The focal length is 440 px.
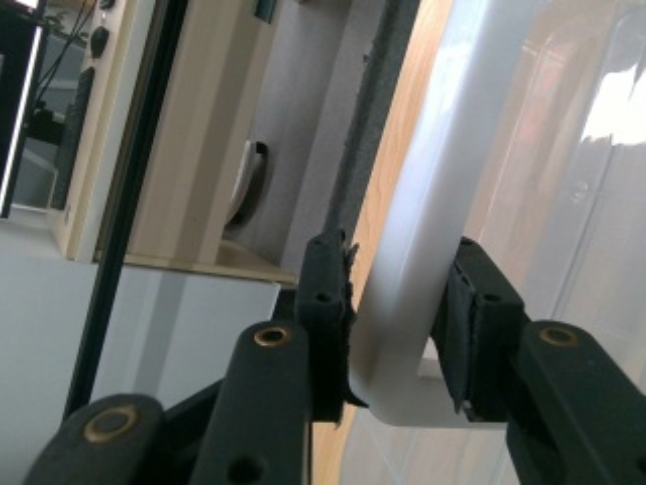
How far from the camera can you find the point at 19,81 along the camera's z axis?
135.4 centimetres

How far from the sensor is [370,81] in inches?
57.71

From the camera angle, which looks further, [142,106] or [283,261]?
[283,261]

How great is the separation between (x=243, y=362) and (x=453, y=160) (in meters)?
0.06

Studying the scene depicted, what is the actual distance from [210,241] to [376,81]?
0.75m

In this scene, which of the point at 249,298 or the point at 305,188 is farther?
the point at 305,188

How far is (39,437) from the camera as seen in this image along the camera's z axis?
4.056 ft

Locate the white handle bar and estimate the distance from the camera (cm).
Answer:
(414, 273), 9.1 cm

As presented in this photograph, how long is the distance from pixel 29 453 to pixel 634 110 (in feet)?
5.07

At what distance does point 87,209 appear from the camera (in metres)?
1.18

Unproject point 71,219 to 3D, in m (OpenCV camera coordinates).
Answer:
(-0.677, -0.063, 1.210)

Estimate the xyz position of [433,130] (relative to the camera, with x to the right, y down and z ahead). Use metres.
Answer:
(0.023, -0.023, 0.091)

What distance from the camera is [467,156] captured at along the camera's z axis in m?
0.09

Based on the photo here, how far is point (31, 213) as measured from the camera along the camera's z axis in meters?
1.68

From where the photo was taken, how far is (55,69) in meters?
1.76

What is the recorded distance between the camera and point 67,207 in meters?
1.28

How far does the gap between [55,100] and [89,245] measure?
93.7 cm

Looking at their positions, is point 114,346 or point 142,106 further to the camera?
point 114,346
